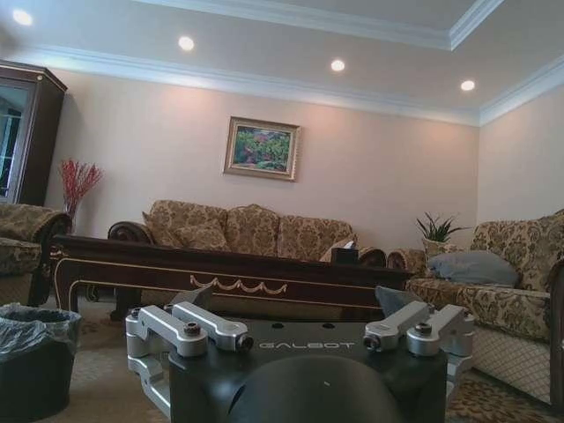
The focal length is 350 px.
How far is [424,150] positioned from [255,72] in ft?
7.23

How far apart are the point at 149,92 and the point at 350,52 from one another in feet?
7.31

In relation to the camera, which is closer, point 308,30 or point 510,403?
point 510,403

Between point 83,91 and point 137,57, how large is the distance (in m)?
0.71

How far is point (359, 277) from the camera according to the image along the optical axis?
1.70 m

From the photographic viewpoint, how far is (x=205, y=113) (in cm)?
391.3

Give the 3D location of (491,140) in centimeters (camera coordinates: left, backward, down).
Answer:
(-250.5, -402.0, -86.7)

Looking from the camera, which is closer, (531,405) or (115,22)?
(531,405)

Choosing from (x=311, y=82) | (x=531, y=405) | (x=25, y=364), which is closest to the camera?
(x=25, y=364)

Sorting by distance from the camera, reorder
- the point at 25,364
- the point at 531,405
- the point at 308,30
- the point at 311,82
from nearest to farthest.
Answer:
the point at 25,364
the point at 531,405
the point at 308,30
the point at 311,82

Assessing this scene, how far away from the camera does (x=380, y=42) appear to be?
316.6 centimetres

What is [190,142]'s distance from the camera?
12.648 ft

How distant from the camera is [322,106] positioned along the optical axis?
13.357ft

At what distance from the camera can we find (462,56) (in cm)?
325.0

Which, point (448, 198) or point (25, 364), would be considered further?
point (448, 198)

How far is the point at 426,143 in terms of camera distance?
13.629ft

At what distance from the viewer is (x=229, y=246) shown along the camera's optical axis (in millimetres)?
3296

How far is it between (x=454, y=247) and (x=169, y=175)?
2865 millimetres

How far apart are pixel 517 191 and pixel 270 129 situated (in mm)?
2700

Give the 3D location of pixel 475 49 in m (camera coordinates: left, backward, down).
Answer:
(-1.809, -3.131, -1.509)

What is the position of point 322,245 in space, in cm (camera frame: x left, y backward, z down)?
(-44.6, -349.9, 31.5)

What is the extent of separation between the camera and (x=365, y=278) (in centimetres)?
170.8

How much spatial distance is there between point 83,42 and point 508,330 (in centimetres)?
444.7
